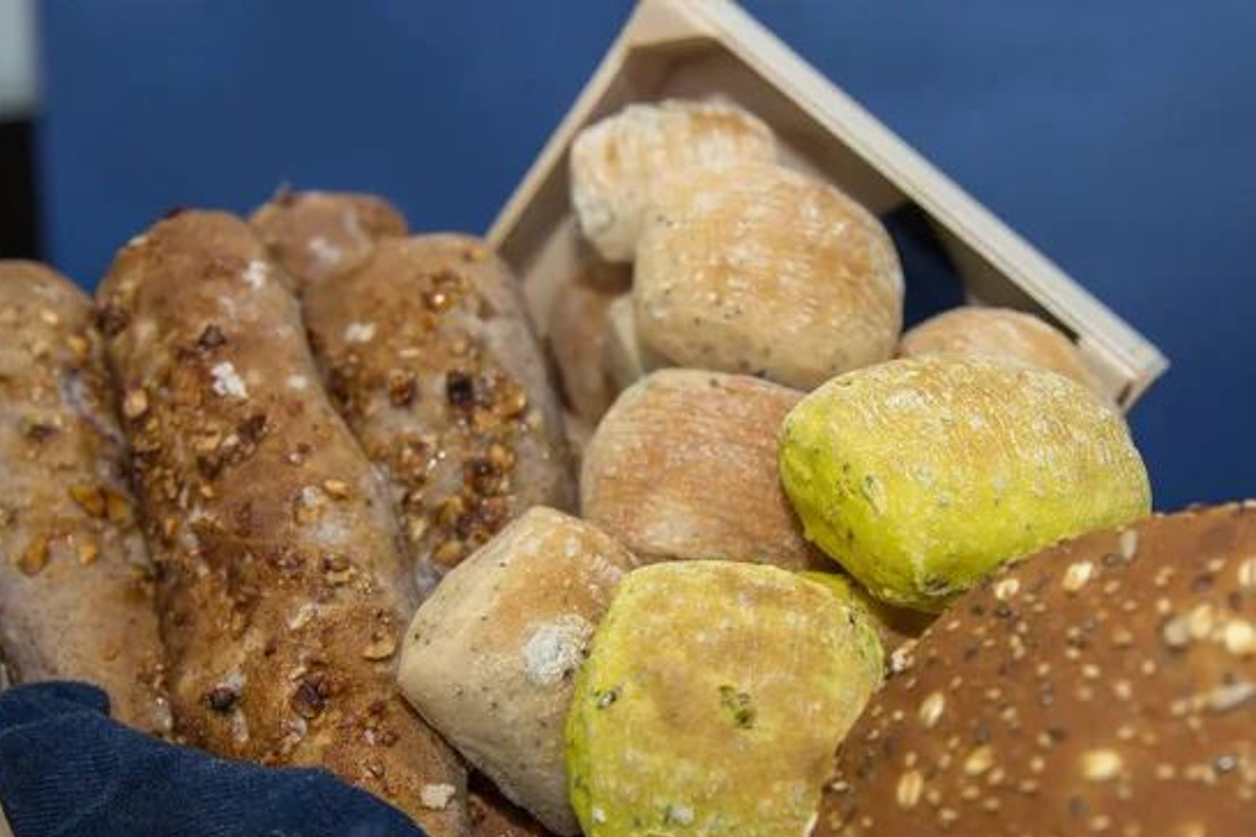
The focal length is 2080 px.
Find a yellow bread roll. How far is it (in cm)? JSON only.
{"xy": [952, 471], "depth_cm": 47.9}
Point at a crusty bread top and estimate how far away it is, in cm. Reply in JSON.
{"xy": [323, 231], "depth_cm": 68.6}
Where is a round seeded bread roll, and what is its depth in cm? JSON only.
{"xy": [766, 277], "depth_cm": 56.8}
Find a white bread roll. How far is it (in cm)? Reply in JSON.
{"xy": [515, 653], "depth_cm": 49.9}
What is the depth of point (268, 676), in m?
0.534
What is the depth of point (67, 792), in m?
0.511
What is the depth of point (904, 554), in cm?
48.1
